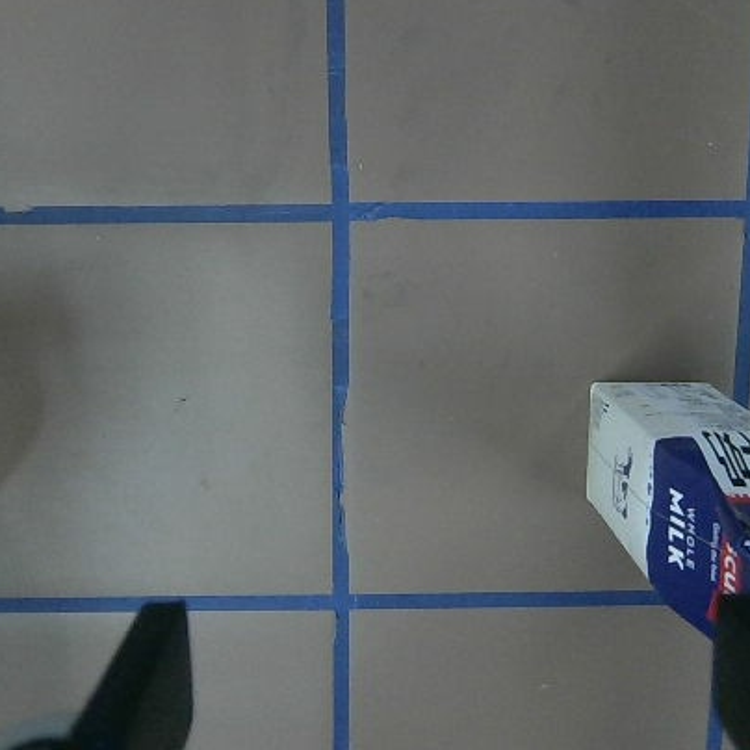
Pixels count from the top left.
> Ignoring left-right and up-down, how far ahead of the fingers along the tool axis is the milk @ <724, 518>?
18.4 centimetres ahead.
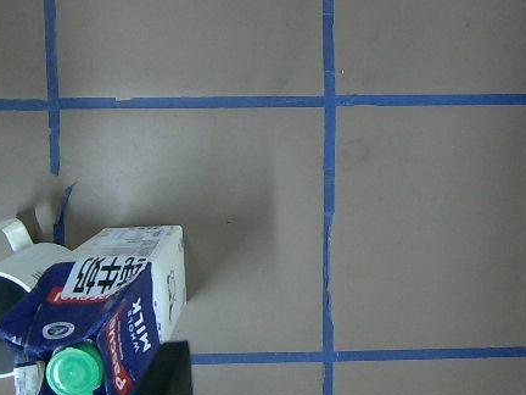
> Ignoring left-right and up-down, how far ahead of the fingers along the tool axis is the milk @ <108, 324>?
17.2 centimetres ahead.
